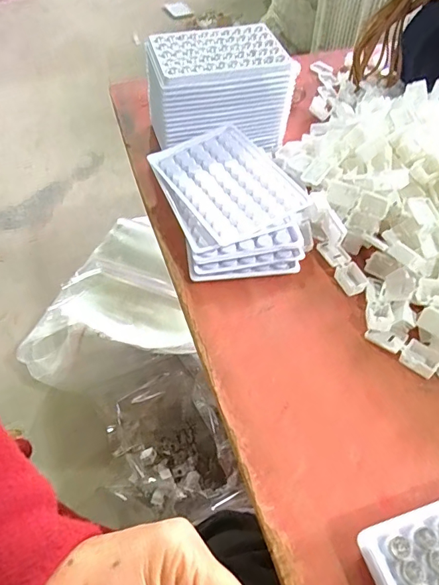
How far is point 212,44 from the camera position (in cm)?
42.8

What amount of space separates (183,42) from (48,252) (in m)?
0.773

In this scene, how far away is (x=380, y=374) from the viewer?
1.065 feet

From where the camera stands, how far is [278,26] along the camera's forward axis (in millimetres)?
1637

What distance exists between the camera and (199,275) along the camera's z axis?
36.1 cm

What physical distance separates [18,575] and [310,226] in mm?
320

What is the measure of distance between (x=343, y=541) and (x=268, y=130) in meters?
0.373

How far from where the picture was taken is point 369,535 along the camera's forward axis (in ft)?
0.796

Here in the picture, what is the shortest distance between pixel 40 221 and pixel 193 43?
2.680ft

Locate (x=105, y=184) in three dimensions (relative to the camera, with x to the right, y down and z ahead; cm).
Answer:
(-32.0, -30.2, 122.7)

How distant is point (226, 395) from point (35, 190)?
108.4 centimetres

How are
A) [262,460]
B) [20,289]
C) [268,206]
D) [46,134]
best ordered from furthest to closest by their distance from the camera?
[46,134] → [20,289] → [268,206] → [262,460]

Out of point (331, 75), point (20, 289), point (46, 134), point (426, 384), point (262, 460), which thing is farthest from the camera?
point (46, 134)

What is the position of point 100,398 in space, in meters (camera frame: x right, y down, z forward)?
(-0.216, 0.193, 0.797)

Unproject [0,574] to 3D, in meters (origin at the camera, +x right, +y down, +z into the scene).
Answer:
(-0.096, 0.124, 0.192)

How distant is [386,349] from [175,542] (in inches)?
8.26

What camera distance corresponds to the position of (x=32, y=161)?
1211mm

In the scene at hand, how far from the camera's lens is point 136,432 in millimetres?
796

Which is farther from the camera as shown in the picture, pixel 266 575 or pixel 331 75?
pixel 331 75

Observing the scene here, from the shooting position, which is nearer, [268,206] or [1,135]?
[268,206]

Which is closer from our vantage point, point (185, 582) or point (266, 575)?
point (185, 582)

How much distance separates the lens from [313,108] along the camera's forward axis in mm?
522

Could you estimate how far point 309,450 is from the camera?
28.8 cm
